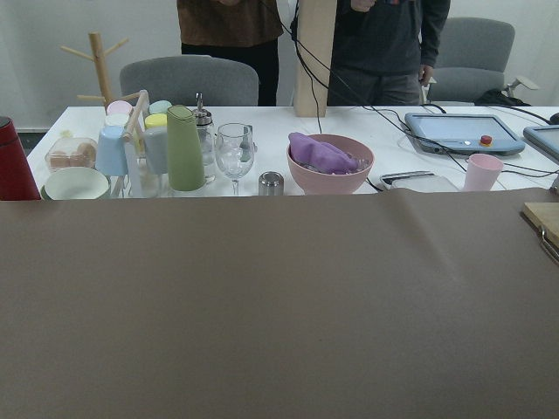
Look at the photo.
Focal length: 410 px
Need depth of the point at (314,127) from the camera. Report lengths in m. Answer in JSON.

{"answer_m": 1.24}

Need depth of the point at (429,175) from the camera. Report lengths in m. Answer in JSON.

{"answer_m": 0.98}

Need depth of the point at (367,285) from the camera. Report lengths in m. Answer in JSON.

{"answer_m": 0.58}

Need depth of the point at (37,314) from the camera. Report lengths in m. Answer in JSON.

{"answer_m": 0.51}

